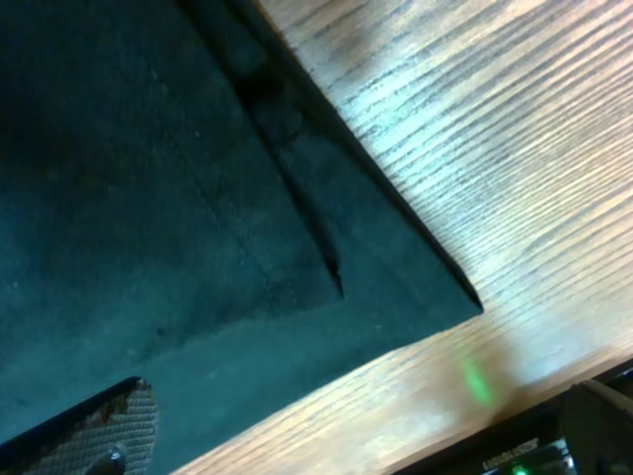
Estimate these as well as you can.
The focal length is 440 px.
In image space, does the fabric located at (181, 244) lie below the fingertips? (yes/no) no
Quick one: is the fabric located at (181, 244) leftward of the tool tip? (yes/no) yes
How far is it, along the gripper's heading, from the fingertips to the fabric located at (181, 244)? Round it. around 0.05m
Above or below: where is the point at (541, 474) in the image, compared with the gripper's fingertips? below
